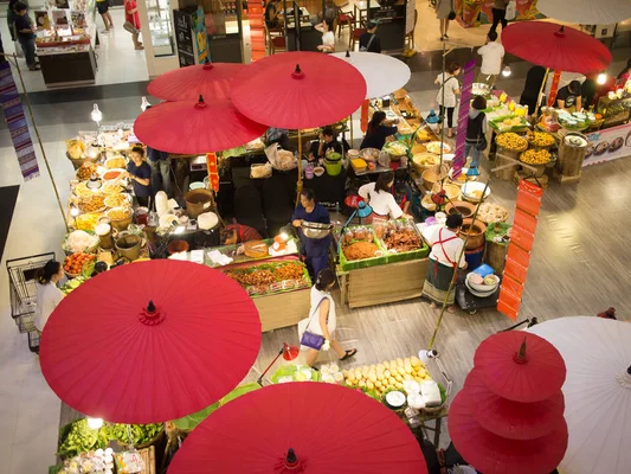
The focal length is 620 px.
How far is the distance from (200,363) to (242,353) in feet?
0.92

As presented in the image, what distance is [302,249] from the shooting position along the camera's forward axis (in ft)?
25.7

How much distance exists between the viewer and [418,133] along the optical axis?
10.1 metres

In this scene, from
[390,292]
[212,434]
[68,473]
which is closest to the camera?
[212,434]

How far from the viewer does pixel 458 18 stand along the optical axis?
53.8ft

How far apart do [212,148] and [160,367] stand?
9.91 feet

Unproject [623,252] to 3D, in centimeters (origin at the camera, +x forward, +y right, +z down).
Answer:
(878, 439, 23)

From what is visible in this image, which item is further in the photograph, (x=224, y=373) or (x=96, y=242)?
(x=96, y=242)

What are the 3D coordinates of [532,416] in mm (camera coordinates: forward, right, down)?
(3881, 1362, 1127)

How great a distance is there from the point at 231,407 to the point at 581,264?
21.4 ft

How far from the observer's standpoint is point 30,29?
45.0 ft

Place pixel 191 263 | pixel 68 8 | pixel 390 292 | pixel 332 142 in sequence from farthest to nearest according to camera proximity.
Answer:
pixel 68 8 → pixel 332 142 → pixel 390 292 → pixel 191 263

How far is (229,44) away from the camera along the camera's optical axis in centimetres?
1365

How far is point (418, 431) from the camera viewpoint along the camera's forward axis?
235 inches

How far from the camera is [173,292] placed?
420cm

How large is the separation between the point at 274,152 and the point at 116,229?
8.41 feet

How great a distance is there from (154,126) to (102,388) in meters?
3.54

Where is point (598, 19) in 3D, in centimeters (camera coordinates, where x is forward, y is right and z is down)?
(887, 407, -313)

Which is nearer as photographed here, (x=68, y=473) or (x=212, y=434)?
(x=212, y=434)

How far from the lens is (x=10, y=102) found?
7614 millimetres

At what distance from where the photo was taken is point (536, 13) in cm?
1598

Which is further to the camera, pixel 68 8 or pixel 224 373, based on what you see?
pixel 68 8

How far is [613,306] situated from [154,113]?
6.11m
